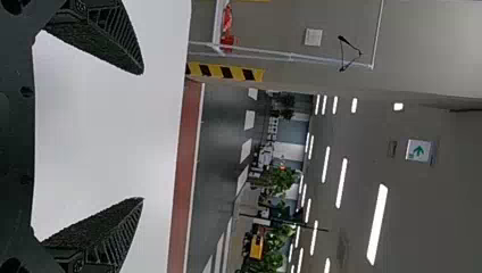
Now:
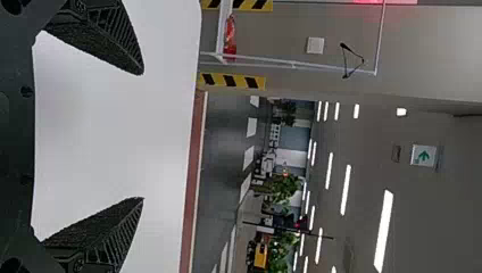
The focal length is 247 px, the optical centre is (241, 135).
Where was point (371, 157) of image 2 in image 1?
[367, 151]
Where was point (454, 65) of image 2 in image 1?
[451, 60]
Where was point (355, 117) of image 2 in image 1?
[353, 112]
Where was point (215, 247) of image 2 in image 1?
[211, 238]
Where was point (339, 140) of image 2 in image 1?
[336, 134]
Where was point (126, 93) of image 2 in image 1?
[106, 78]
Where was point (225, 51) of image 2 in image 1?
[222, 42]
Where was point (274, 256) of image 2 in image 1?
[270, 248]
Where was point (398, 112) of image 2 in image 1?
[395, 106]
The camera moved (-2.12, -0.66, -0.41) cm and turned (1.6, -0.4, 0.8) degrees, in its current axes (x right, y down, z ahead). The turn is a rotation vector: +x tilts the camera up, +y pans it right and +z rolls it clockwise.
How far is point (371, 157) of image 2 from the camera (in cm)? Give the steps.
Match in image 1: (367, 151)
Lens distortion: small
With the camera's turn undone = (367, 151) rotated by (-1.6, 0.4, -0.8) degrees = (370, 156)
Parallax in x = 370 - 371 = -1 px, too small to triangulate
Depth ≈ 482.5 cm
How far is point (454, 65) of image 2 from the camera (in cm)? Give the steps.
Match in image 1: (451, 60)
Lens distortion: small
With the camera's turn undone = (451, 60) rotated by (-1.6, 0.4, -0.8) degrees = (451, 64)
Parallax in x = 451 - 454 = -3 px, too small to triangulate
Depth ≈ 177.7 cm
